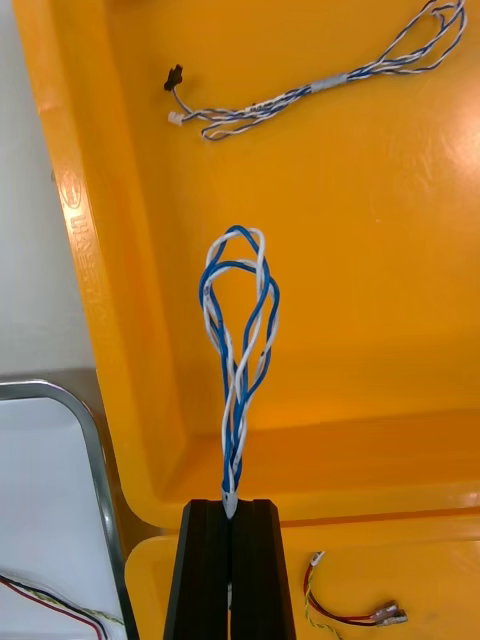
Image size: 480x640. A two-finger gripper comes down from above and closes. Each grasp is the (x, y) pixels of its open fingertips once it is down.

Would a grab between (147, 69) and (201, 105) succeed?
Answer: No

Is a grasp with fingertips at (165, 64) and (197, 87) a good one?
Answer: Yes

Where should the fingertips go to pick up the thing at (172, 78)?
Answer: [[169, 48], [186, 117]]

